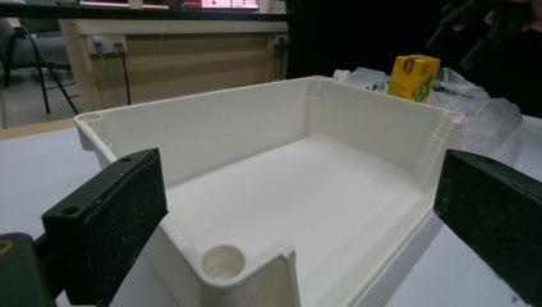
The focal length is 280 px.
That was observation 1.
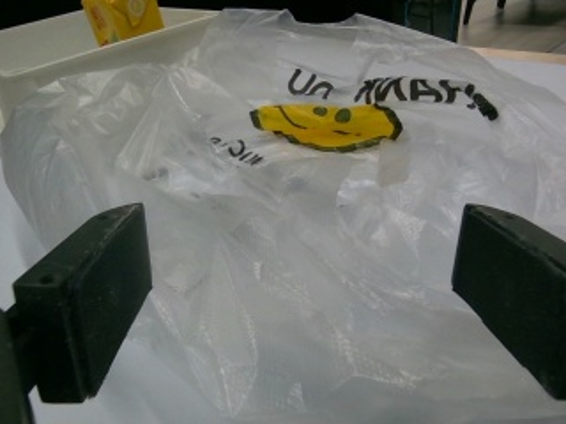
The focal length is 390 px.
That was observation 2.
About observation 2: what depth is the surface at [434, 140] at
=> About 25 cm from the camera.
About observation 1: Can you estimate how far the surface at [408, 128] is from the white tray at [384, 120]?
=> Roughly 3 cm.
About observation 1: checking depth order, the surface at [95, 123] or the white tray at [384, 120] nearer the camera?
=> The surface at [95, 123], I think.
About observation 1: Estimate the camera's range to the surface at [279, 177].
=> About 31 cm.
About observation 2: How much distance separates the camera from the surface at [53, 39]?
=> I'd say 51 cm.
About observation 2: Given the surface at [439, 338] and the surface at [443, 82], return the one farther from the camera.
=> Farther: the surface at [443, 82]
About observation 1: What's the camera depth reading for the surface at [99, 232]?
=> 6 cm or so.
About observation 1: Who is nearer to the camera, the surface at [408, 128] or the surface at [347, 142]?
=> The surface at [408, 128], I think.
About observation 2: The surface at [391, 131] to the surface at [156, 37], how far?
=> They're about 21 cm apart.
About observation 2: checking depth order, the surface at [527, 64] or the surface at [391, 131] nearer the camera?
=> The surface at [391, 131] is nearer.
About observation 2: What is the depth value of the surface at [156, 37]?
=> The surface at [156, 37] sits about 32 cm away.
